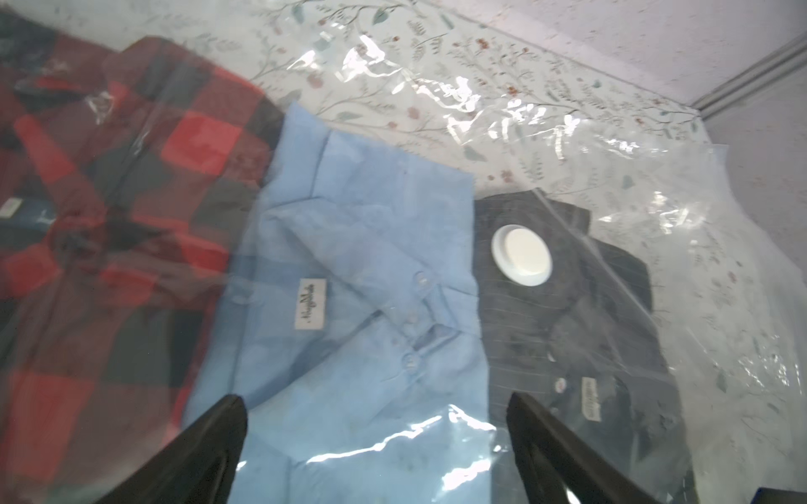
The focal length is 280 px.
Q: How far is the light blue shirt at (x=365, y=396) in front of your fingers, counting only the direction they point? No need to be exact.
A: About 6 cm, forward only.
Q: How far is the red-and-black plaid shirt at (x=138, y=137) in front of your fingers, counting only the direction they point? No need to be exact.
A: About 14 cm, forward only.
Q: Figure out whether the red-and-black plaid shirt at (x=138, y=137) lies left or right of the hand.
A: Should be left.
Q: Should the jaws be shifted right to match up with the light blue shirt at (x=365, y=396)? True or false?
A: False
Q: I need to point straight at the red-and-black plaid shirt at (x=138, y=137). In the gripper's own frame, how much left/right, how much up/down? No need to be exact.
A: You'd move 17 cm left and 7 cm up.
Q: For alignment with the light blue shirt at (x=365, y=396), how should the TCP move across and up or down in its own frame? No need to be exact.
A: It's 1 cm left and 8 cm down.
